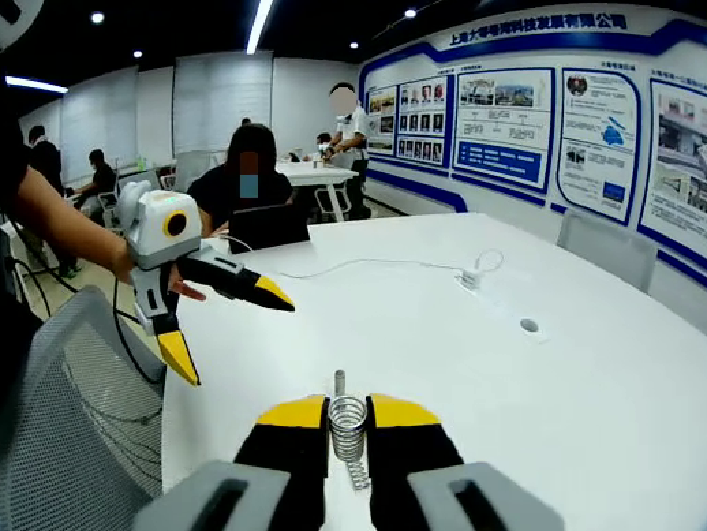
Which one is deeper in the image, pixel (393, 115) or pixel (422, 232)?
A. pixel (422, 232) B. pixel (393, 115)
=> B
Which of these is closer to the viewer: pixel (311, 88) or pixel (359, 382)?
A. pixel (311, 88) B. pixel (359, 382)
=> B
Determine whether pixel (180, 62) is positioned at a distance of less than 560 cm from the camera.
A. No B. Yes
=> B
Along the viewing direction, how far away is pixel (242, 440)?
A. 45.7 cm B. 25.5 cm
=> B
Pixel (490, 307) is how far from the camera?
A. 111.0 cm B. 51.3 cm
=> B
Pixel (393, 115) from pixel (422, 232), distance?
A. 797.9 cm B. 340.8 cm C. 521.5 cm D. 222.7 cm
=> B
